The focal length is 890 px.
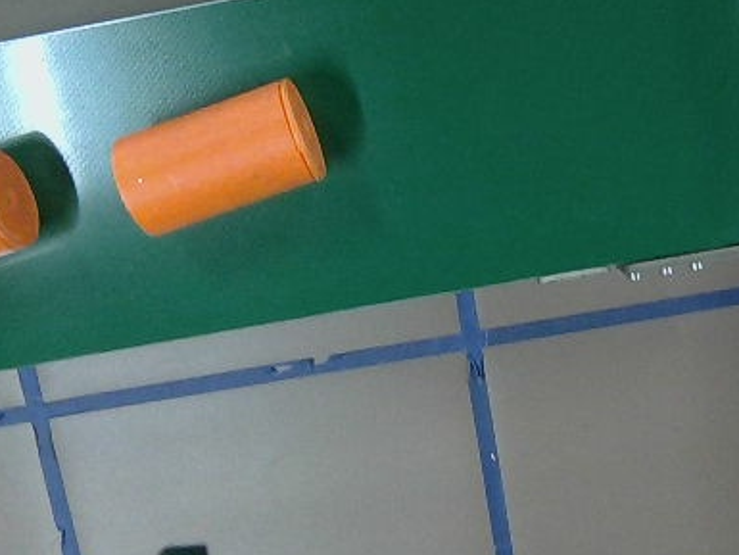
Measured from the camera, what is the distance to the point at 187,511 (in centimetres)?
51.7

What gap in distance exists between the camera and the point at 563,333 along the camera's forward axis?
19.01 inches

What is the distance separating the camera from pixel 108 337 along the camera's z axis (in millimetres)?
424

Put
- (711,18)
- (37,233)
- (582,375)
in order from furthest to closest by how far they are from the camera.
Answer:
(582,375), (37,233), (711,18)

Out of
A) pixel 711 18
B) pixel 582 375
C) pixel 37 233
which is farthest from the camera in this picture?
pixel 582 375

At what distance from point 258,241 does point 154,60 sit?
0.305 feet

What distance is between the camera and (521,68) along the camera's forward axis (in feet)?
1.274

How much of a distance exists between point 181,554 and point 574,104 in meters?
0.298

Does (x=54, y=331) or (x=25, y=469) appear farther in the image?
(x=25, y=469)

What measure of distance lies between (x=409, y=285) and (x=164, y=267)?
11.4 centimetres

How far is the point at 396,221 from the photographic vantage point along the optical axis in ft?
1.328

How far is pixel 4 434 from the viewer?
514 mm

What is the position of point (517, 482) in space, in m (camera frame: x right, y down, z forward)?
(0.083, 0.115, 0.502)

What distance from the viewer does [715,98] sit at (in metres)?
0.385

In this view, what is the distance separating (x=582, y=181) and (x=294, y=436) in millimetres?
219

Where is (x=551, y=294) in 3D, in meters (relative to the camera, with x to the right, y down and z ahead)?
(0.098, 0.009, 0.479)

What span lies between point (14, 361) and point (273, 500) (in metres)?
0.164

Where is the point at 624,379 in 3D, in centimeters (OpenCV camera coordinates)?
(14.0, 5.6, 48.6)

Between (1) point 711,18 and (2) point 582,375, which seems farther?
(2) point 582,375

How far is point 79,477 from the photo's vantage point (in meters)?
0.517

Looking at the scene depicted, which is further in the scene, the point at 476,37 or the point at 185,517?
the point at 185,517

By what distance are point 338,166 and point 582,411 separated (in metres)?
0.201

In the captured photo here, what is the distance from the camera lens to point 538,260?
1.321 feet
